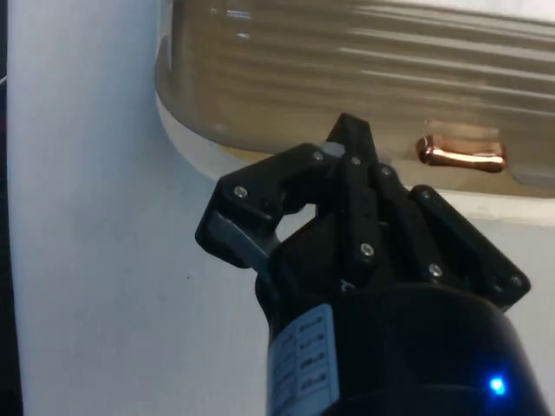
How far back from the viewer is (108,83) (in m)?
0.482

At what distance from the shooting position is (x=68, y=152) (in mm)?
502

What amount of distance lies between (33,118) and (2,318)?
2.997 ft

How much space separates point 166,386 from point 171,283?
12.7cm

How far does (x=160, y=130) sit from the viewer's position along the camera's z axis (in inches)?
19.55

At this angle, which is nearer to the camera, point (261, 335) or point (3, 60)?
point (3, 60)

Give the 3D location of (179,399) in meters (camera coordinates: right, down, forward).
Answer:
(-0.111, 0.205, 0.595)

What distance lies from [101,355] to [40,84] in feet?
0.944

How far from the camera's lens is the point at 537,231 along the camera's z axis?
0.526 metres

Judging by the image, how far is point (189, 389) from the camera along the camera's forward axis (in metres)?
0.590

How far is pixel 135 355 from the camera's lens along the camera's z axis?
57.6 cm

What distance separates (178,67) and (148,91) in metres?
0.151

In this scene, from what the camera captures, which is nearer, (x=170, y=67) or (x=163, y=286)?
(x=170, y=67)

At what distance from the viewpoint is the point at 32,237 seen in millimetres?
530

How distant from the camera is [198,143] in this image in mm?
364

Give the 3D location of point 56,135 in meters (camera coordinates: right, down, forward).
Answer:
(-0.208, -0.076, 0.496)

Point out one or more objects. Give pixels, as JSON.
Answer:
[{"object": "shiny copper-coloured handle", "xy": [461, 153]}]
